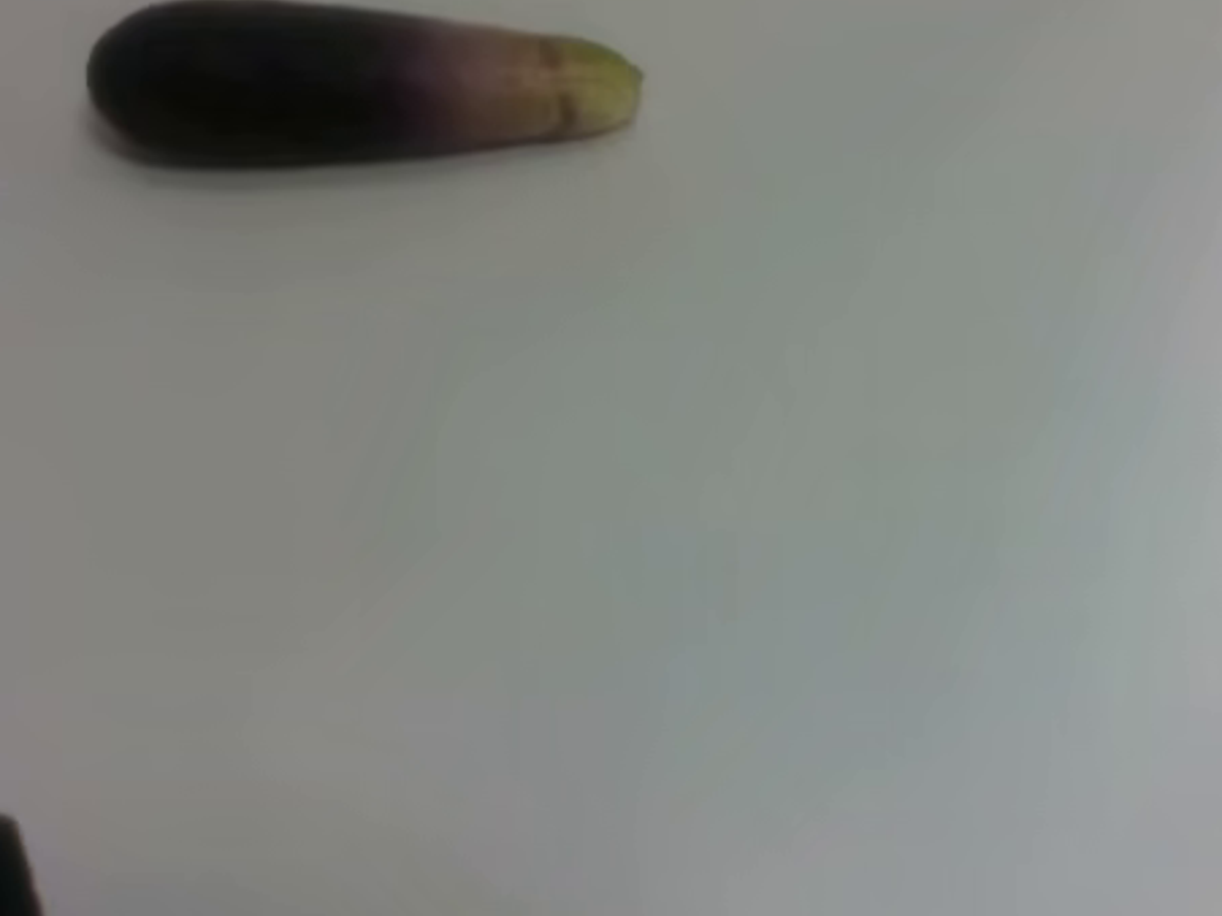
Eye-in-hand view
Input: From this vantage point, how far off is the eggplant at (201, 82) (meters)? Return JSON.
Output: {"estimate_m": 0.47}
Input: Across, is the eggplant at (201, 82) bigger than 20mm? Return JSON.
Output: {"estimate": true}
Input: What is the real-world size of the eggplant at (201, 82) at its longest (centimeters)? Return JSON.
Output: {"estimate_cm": 15}
